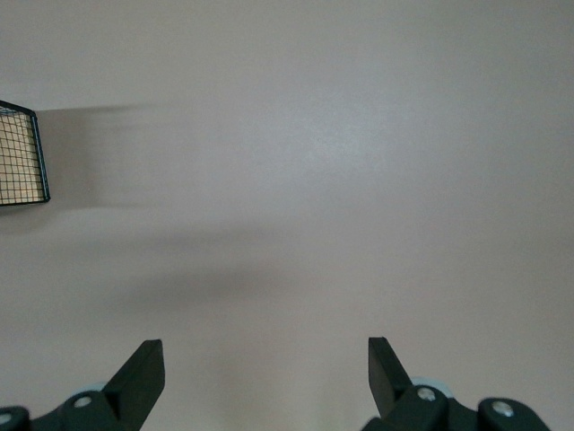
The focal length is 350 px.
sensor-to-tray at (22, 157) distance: 0.584 m
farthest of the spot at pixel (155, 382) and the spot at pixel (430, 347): The spot at pixel (430, 347)
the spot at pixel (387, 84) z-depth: 0.598 m
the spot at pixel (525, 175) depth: 0.621 m
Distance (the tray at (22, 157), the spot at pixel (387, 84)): 0.637 m
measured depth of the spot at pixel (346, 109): 0.603 m
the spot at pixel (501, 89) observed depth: 0.602 m
